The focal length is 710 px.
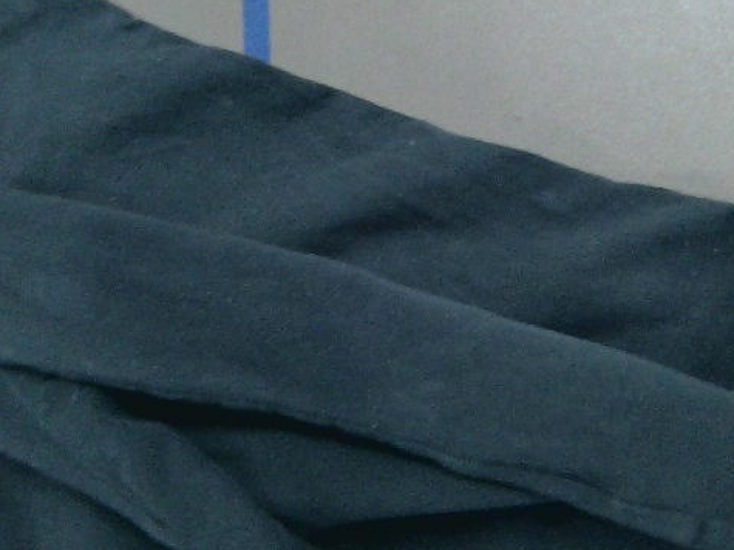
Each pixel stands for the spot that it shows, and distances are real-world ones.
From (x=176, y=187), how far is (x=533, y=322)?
0.132 meters

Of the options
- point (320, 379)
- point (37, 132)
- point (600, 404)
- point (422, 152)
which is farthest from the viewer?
point (37, 132)

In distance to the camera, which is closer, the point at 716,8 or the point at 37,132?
the point at 716,8

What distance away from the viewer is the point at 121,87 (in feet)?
0.862

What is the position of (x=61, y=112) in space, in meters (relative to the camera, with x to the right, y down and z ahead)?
(-0.113, -0.060, 0.268)

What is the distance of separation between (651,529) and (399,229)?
11.5cm

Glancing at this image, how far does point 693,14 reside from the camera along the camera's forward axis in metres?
0.227

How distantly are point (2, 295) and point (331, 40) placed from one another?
139mm

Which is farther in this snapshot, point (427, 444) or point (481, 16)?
point (481, 16)

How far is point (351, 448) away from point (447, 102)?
119 mm

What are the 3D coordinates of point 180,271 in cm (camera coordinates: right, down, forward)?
(-5.9, -0.1, 22.7)

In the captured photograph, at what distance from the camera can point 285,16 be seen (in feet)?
0.849

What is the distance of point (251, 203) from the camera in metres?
0.248

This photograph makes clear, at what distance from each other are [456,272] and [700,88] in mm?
96

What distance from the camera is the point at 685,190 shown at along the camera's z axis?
0.224 meters

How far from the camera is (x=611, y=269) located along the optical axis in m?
0.216

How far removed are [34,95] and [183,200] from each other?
0.074 m

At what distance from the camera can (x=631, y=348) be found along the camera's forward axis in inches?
8.46

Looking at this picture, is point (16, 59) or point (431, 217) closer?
point (431, 217)

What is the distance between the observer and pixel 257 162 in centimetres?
25.0

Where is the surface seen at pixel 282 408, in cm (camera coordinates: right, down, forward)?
(-2.6, 4.1, 21.7)

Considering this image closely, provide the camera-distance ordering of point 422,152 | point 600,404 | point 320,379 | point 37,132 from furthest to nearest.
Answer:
point 37,132
point 422,152
point 320,379
point 600,404

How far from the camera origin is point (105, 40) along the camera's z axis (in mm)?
268
